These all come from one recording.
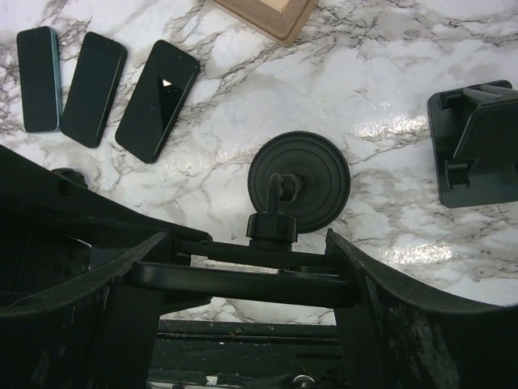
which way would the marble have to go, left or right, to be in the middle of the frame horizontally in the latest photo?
Left.
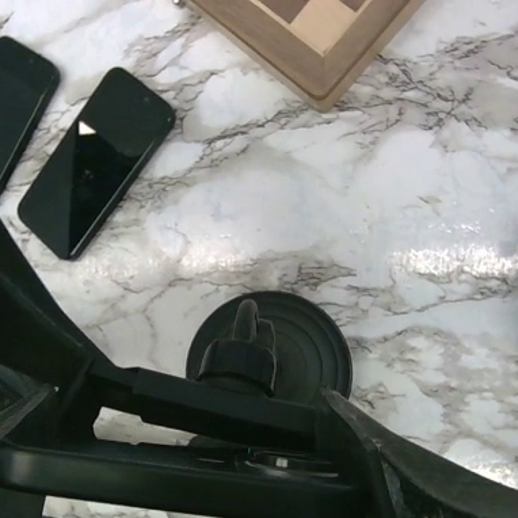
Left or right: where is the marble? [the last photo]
Right.
